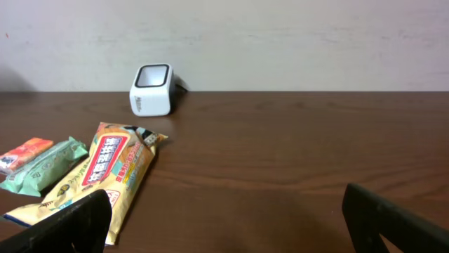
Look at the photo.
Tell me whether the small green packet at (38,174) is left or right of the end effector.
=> left
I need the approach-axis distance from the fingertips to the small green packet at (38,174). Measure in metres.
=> 0.188
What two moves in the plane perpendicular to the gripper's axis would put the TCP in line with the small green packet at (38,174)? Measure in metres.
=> left: 0.262, down: 0.125
